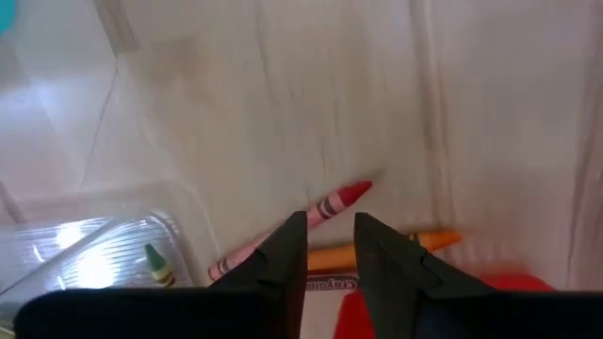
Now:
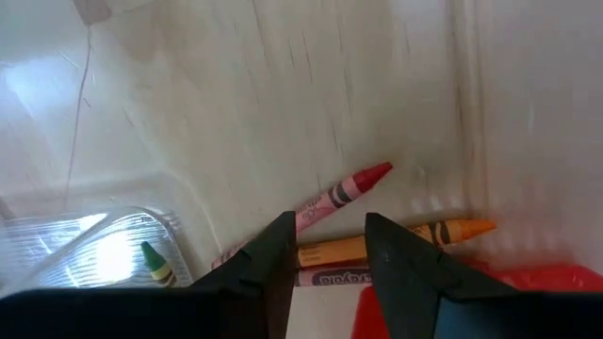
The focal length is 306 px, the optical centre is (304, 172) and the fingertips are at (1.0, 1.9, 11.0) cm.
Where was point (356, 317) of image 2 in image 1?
[338, 320]
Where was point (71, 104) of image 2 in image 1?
[92, 120]
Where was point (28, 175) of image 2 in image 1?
[45, 183]
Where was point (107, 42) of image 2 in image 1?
[132, 70]
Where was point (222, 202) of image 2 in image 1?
[223, 210]
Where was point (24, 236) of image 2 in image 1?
[32, 239]
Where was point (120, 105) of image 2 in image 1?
[137, 123]
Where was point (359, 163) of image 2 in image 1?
[344, 180]
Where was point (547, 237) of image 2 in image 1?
[505, 250]
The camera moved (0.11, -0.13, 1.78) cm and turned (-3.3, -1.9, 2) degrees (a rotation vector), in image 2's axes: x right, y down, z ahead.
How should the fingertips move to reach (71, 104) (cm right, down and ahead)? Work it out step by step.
Same point in image 1: (92, 120)
Lens distortion: small
With the camera's turn undone = (92, 120) rotated by (3.3, 1.9, -2) degrees = (103, 110)
Disparity in x = 103 - 71 = 32 px
Pixels from centre = 103 - 304 = -201 px
Depth = (focal length * move right - pixels from centre * move ahead) / disparity = (306 * 0.11 - (-201) * 1.78) / 32 = (33.66 - (-357.78)) / 32 = 391.44 / 32 = 12.2 cm
Right of the camera = (x - centre x) * depth / focal length = (71 - 304) * 12.2 / 306 = -9.3 cm
Down from the camera = (y - centre y) * depth / focal length = (104 - 172) * 12.2 / 306 = -2.7 cm
Offset = (right, down, depth) - fingertips = (-9.3, -2.7, 12.2) - (1.0, 1.9, 11.0) = (-10.3, -4.6, 1.2) cm
Between the fingers? no
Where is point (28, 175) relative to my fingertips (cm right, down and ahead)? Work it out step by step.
Same point in image 1: (45, 183)
Lens distortion: small
With the camera's turn undone = (45, 183) rotated by (3.3, 1.9, -2) degrees = (62, 174)
Disparity in x = 62 - 28 = 34 px
Pixels from centre = 62 - 304 = -242 px
Depth = (focal length * move right - pixels from centre * move ahead) / disparity = (306 * 0.11 - (-242) * 1.78) / 34 = (33.66 - (-430.76)) / 34 = 464.42 / 34 = 13.7 cm
Right of the camera = (x - centre x) * depth / focal length = (28 - 304) * 13.7 / 306 = -12.4 cm
Down from the camera = (y - centre y) * depth / focal length = (175 - 172) * 13.7 / 306 = 0.1 cm
Offset = (right, down, depth) - fingertips = (-12.4, 0.1, 13.7) - (1.0, 1.9, 11.0) = (-13.4, -1.8, 2.7) cm
Between the fingers? no
